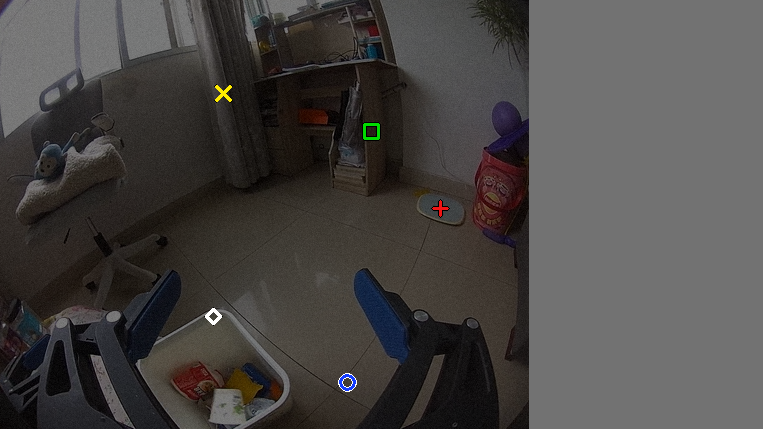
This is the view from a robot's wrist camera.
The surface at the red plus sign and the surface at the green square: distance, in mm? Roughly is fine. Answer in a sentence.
It's about 531 millimetres.
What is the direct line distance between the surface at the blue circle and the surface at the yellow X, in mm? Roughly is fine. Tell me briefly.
Straight line: 1380 millimetres.
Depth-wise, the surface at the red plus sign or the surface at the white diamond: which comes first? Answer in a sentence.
That would be the surface at the white diamond.
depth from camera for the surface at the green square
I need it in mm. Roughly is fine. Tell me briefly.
About 918 millimetres from the camera.
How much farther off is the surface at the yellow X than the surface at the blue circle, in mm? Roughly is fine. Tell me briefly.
By about 685 millimetres.
